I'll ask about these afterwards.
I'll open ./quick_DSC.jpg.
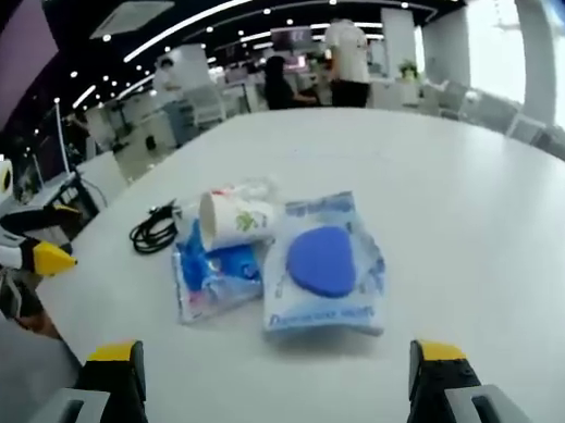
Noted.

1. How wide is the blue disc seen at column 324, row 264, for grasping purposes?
72 mm
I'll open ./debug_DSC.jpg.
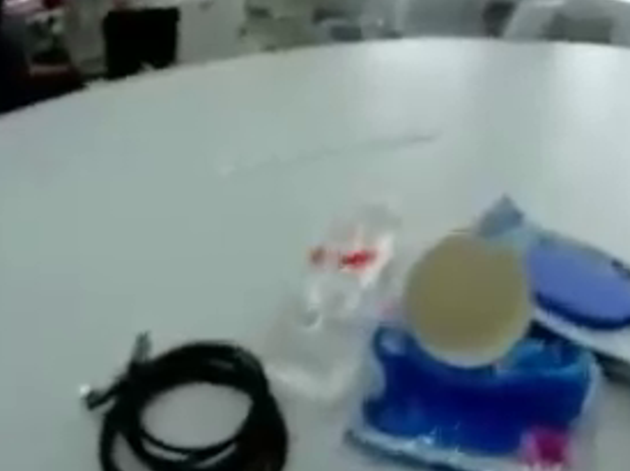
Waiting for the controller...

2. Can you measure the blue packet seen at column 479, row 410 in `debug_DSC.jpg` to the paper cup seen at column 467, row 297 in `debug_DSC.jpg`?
63 mm
